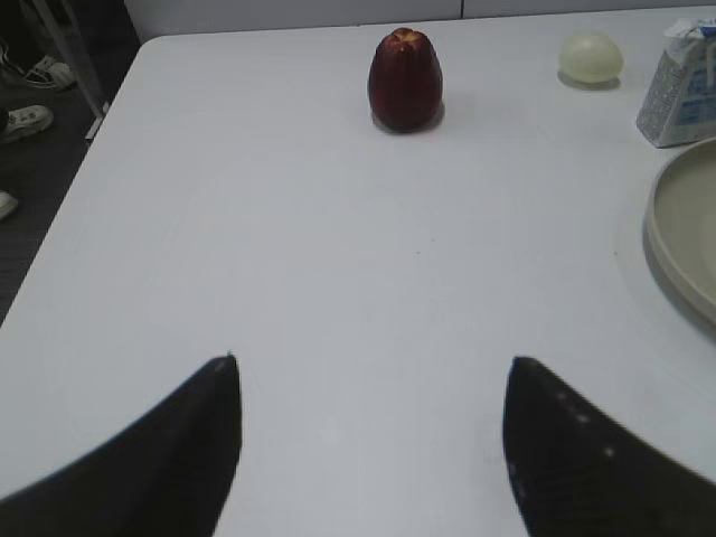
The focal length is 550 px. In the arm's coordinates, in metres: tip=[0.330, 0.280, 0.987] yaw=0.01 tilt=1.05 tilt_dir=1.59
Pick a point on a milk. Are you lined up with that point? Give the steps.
Milk: at (679, 90)
Spot straight below the gripper: below the image
Offset right in the image ≈ 0.231 m
Offset up in the image ≈ 0.306 m
Image right, in the arm's axes = (cos(yaw), sin(yaw)) = (cos(0.01), sin(0.01)) = (1.000, 0.010)
Image up, in the arm's axes = (-sin(yaw), cos(yaw)) = (-0.010, 1.000)
Move = offset right × image right + offset up × image up = 0.231 × (1.000, 0.010) + 0.306 × (-0.010, 1.000) = (0.228, 0.308) m
Target = tip + move = (0.330, 0.280) + (0.228, 0.308) = (0.558, 0.588) m
Distance to move = √(0.228² + 0.308²) = 0.383 m
Lined up (within 0.02 m)? 0.383 ≥ 0.02, so no
